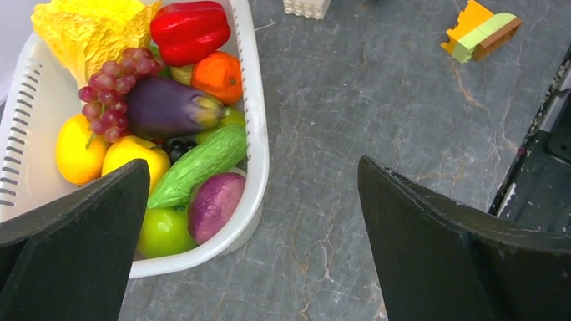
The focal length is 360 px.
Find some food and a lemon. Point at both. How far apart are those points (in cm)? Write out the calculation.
Food: pixel (190, 32), depth: about 41.8 cm
Lemon: pixel (78, 160), depth: about 41.4 cm
Difference across the image: about 19.6 cm
Depth difference = 41.8 - 41.4 = 0.4 cm
Total distance = sqrt(difference across the image^2 + depth difference^2) = sqrt(19.6^2 + 0.4^2) = 19.6 cm
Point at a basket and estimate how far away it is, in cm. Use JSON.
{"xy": [26, 182], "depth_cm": 38.8}
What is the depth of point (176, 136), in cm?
41.3
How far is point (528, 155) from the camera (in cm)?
41.0
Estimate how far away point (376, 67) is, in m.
0.500
